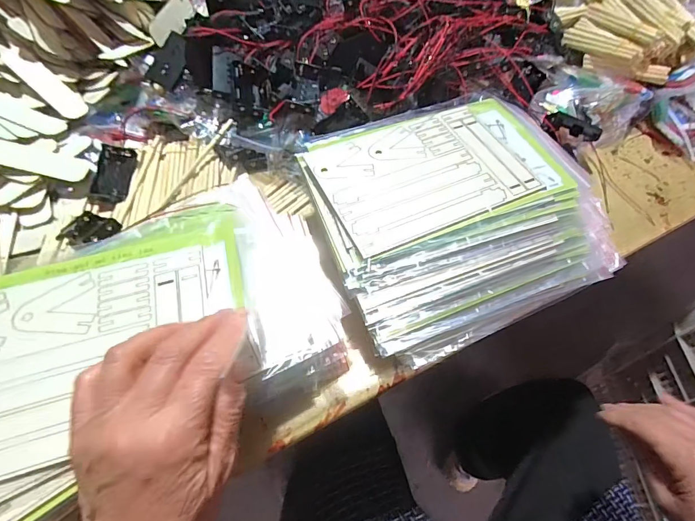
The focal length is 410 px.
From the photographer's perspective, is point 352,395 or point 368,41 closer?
point 352,395

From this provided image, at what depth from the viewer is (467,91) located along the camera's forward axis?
0.425 m

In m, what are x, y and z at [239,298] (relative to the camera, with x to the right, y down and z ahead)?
(-0.074, 0.027, 0.298)

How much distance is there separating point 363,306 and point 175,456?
156mm

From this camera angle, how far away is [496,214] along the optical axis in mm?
334

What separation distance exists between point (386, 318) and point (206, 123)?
12.46 inches

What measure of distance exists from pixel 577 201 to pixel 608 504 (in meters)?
0.351

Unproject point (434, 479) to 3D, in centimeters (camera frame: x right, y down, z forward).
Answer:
(20.7, 51.6, 94.2)

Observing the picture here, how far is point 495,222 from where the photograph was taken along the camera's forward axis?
0.332 meters

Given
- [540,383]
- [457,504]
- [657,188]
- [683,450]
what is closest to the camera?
[683,450]

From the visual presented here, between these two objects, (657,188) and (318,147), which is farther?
(657,188)

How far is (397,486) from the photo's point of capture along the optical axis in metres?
0.487

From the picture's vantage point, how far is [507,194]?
342 mm

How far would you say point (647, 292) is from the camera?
4.252ft

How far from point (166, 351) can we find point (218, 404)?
0.139 feet

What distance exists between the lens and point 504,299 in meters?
0.341

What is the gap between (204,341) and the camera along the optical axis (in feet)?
0.822

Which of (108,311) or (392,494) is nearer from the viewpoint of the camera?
(108,311)

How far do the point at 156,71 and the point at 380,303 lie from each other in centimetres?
36.2

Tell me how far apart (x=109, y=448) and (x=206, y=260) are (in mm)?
140

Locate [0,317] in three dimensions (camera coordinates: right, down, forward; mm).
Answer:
(-232, 39, 303)

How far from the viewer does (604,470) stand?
0.463m

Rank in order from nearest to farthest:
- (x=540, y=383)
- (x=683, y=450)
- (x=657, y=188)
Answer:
(x=683, y=450), (x=657, y=188), (x=540, y=383)
